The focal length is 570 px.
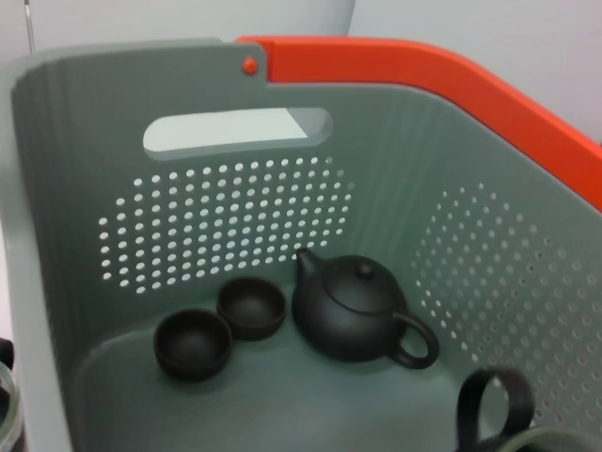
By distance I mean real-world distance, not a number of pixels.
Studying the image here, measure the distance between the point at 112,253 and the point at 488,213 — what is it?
223mm

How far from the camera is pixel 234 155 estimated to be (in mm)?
340

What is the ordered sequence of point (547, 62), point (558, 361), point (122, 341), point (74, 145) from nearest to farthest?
point (74, 145), point (558, 361), point (122, 341), point (547, 62)

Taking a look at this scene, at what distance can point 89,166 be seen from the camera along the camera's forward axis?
290 millimetres

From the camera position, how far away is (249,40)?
29.9 centimetres

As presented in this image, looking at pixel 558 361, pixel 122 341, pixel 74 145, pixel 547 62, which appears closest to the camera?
pixel 74 145

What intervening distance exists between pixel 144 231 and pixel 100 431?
11.5cm

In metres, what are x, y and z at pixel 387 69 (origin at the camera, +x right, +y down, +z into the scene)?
(0.047, -0.095, 0.338)

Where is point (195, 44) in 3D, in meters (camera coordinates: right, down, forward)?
(-0.055, -0.092, 0.285)

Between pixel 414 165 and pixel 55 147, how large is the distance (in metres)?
0.22

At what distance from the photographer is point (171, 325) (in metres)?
0.37

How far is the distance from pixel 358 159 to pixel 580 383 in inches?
7.27

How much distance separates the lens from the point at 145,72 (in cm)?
27.8

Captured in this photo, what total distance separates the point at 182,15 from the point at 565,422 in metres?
0.53

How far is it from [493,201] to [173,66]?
0.637 feet

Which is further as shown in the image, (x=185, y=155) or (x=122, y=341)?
(x=122, y=341)

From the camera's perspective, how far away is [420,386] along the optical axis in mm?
385

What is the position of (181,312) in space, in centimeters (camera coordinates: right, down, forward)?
(-8.2, 5.4, 37.2)

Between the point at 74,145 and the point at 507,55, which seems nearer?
the point at 74,145

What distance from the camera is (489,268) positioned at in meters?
0.35

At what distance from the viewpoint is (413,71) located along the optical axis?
340 millimetres

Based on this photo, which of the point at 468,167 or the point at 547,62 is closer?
the point at 468,167

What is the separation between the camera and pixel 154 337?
355 mm
